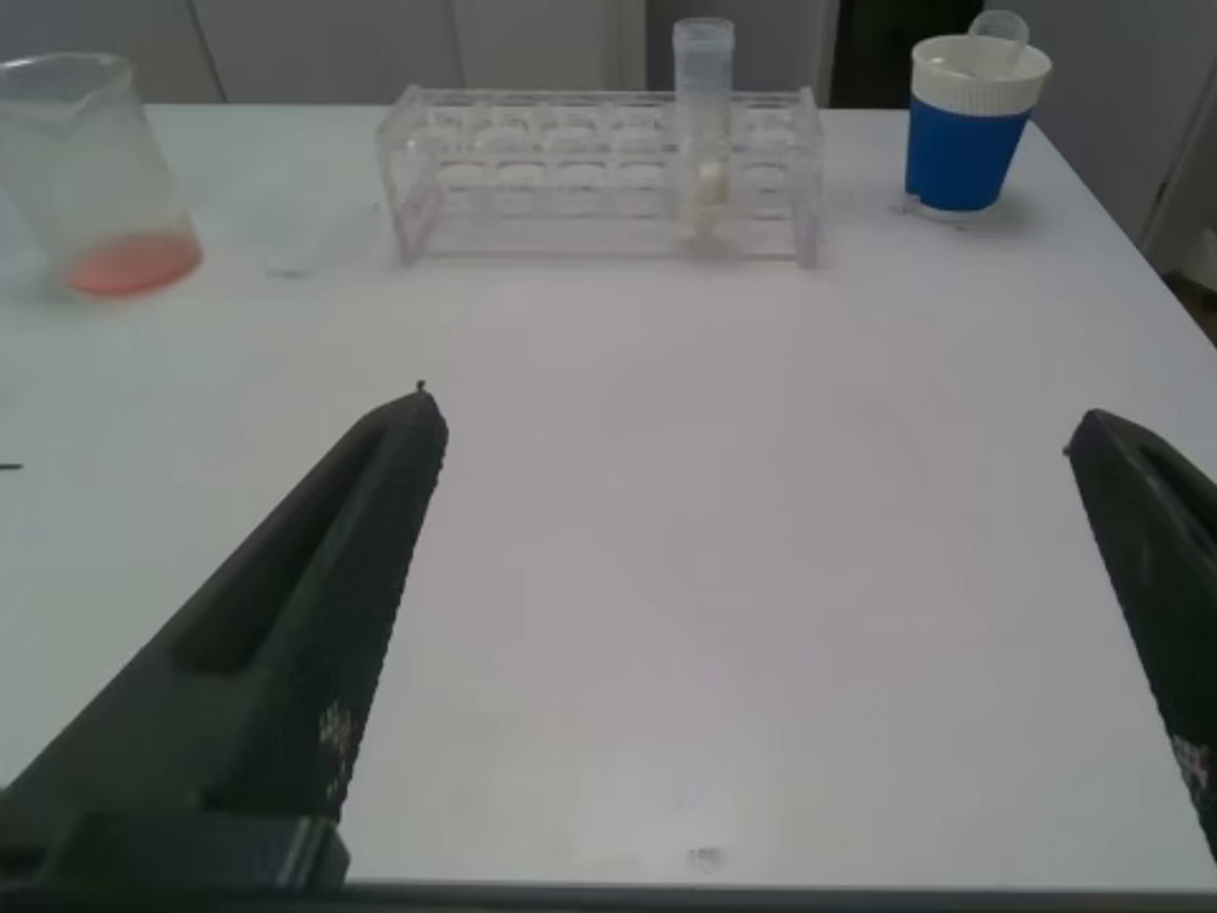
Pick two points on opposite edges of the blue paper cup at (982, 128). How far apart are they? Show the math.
Real size ≈ 6.4 cm
Endpoints: (911, 124), (1023, 131)
Apparent size = √((1023 − 911)² + (131 − 124)²) = 112 px
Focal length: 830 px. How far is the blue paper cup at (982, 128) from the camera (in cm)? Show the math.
Distance = focal length × real size / apparent size = 830 × 6.4 / 112 = 47.4 cm
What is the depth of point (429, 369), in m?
0.401
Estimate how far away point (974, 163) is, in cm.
48.5
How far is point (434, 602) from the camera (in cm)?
30.1
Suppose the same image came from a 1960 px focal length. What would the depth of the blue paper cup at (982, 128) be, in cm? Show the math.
Distance = focal length × real size / apparent size = 1960 × 6.4 / 112 = 112.0 cm
